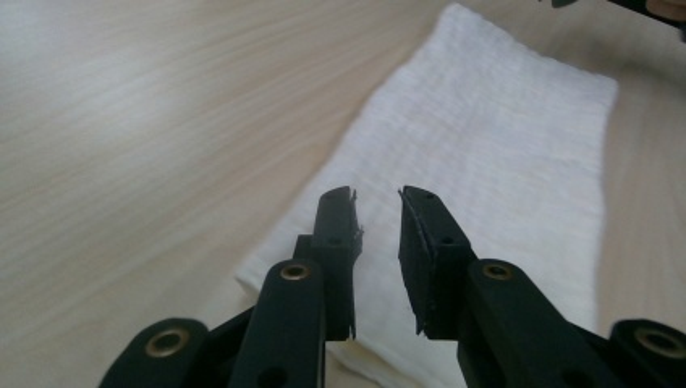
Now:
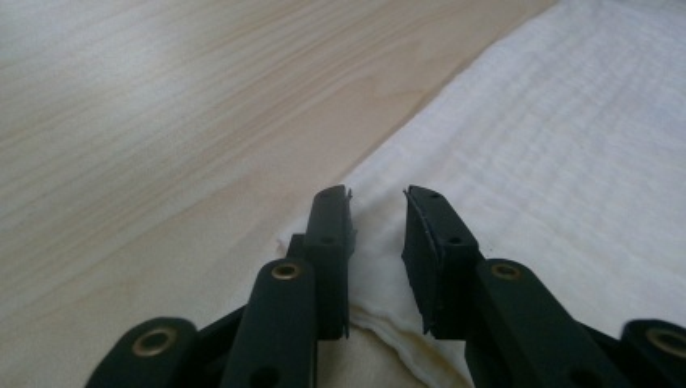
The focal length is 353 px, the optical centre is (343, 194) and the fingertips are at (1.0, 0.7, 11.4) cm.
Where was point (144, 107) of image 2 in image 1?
[136, 164]
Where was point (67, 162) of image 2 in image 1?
[57, 219]
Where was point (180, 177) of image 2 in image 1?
[149, 232]
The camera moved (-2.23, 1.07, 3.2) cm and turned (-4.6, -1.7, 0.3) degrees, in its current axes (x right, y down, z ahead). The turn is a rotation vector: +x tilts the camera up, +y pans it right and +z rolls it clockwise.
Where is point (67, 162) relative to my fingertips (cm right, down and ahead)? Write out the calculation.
Match in image 1: (57, 219)
Lens distortion: small
Without the rotation = (57, 219) rotated by (4.6, 1.7, -0.3) degrees = (75, 192)
Disparity in y = 192 − 162 = 30 px
Pixels from centre = 192 − 194 = -2 px
Depth = (focal length × move down − pixels from centre × move ahead) / disparity = (353 × 1.07 − (-2) × 3.2) / 30 = (377.71 − (-6.4)) / 30 = 384.11 / 30 = 12.8 cm
Right of the camera ≈ -10.2 cm
Down from the camera ≈ -1.2 cm
Offset = (right, down, depth) − fingertips = (-10.2, -1.2, 12.8) − (1.0, 0.7, 11.4) = (-11.2, -1.9, 1.4) cm
Between the fingers? no
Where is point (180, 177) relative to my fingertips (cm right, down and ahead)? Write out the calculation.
Match in image 1: (149, 232)
Lens distortion: small
Without the rotation = (149, 232) rotated by (4.6, 1.7, -0.3) degrees = (164, 204)
Disparity in y = 204 − 177 = 27 px
Pixels from centre = 204 − 194 = 10 px
Depth = (focal length × move down − pixels from centre × move ahead) / disparity = (353 × 1.07 − 10 × 3.2) / 27 = (377.71 − 32) / 27 = 345.71 / 27 = 12.8 cm
Right of the camera = (x − centre x) × depth / focal length = (180 − 343) × 12.8 / 353 = -5.9 cm
Down from the camera = (y − centre y) × depth / focal length = (177 − 194) × 12.8 / 353 = -0.6 cm
Offset = (right, down, depth) − fingertips = (-5.9, -0.6, 12.8) − (1.0, 0.7, 11.4) = (-6.9, -1.3, 1.4) cm
Between the fingers? no
